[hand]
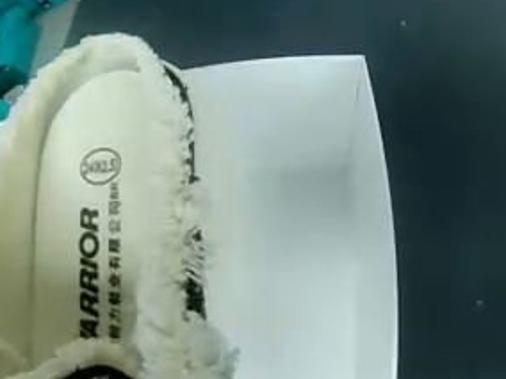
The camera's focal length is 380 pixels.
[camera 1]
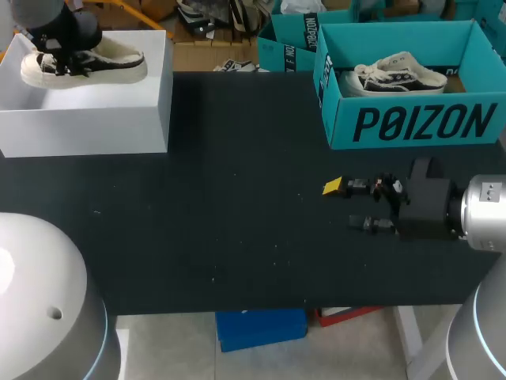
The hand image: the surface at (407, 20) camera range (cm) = 34.0
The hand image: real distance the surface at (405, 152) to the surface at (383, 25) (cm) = 14.3
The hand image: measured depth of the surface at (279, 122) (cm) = 22.3
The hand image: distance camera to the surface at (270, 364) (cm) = 25.6
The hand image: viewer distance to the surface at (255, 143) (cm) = 25.3
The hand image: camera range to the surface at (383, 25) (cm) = 34.1
